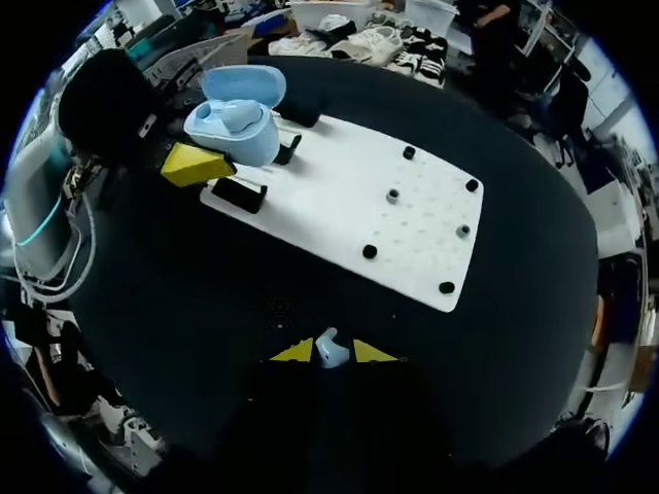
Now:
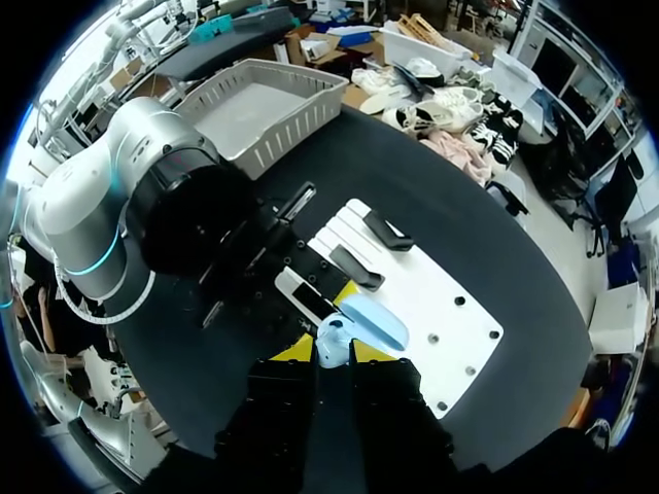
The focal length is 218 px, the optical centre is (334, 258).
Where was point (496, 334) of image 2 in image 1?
[474, 185]
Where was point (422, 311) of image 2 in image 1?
[367, 171]
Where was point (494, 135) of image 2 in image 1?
[418, 57]
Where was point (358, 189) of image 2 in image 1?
hidden
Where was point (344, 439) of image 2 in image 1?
[331, 375]
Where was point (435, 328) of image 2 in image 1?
[390, 184]
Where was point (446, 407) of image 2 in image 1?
[453, 286]
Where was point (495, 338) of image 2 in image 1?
[475, 189]
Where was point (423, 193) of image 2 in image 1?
[338, 86]
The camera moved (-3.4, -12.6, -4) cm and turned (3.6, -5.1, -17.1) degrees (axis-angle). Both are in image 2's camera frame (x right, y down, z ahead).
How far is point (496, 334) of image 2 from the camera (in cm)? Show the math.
In image 1: (474, 185)
Lens distortion: too large to triangulate
Estimated depth: about 22.8 cm
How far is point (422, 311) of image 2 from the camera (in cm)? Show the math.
In image 1: (367, 171)
Lens distortion: too large to triangulate
Estimated depth: about 24.9 cm
